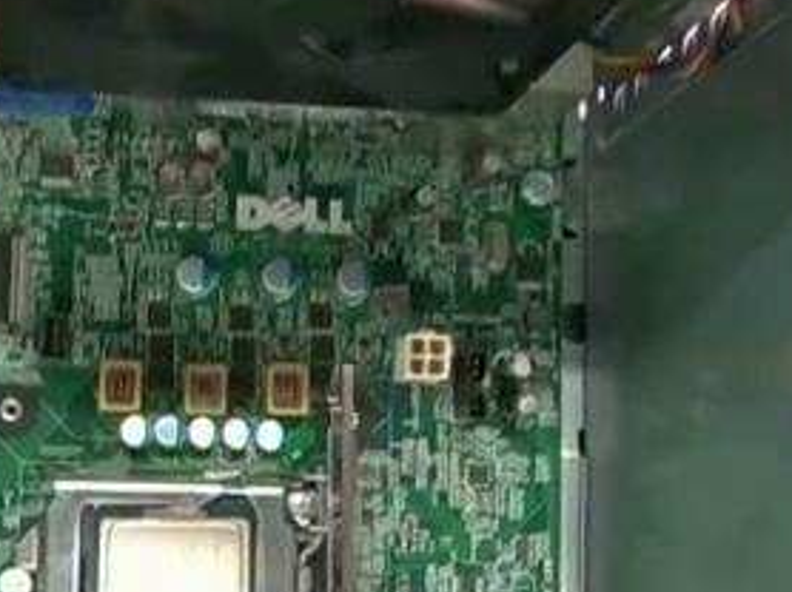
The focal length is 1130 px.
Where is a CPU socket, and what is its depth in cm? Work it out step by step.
Pixel: (166, 584)
Edge pixels: (32, 589), (300, 589)
Apparent size = 300 - 32 = 268 px
Actual size ≈ 5.8 cm
Depth = focal length · actual size / apparent size = 1130 · 5.8 / 268 = 24.5 cm
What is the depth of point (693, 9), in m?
0.215
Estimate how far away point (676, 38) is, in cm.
22.3
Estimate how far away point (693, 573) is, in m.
0.213
